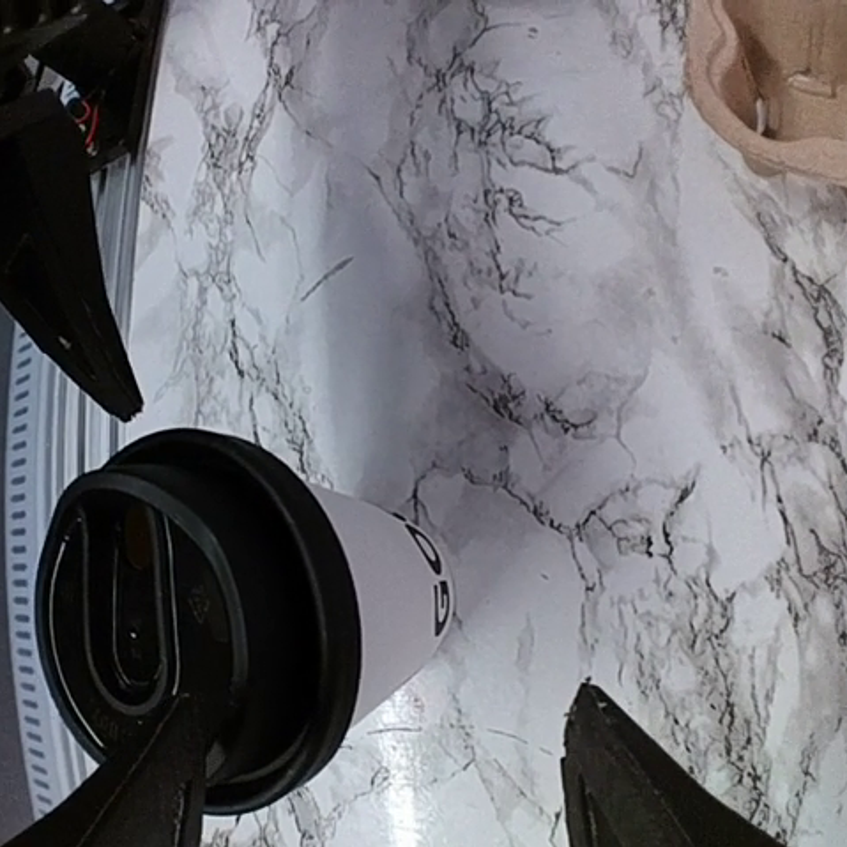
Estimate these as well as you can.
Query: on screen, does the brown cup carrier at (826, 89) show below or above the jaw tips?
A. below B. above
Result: B.
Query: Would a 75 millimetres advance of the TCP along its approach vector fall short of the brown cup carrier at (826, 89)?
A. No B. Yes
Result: B.
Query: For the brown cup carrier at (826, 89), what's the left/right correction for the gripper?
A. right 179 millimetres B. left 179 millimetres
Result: A.
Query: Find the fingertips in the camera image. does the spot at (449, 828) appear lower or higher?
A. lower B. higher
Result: A.
